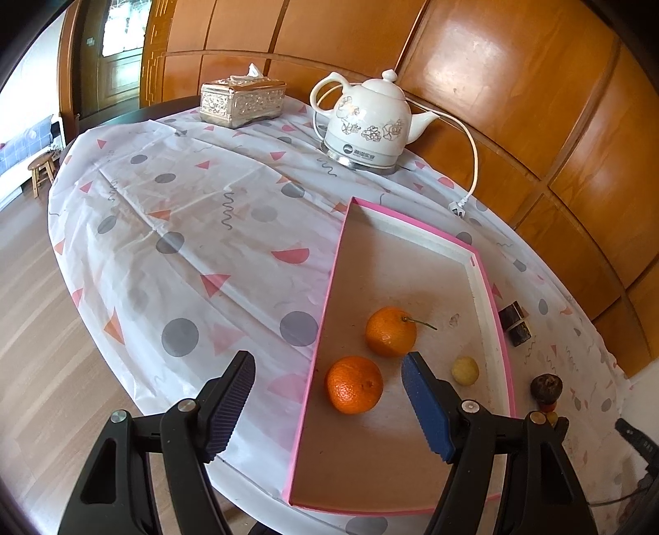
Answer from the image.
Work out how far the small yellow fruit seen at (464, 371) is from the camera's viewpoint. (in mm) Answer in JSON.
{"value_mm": 193}
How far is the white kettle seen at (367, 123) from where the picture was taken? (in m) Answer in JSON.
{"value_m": 0.356}
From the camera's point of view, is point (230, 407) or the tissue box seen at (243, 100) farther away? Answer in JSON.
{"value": "tissue box seen at (243, 100)"}
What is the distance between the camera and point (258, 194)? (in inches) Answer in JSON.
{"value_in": 11.8}
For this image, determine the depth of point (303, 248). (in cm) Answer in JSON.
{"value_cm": 26.0}
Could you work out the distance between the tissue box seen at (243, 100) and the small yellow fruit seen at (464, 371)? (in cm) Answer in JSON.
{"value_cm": 58.1}
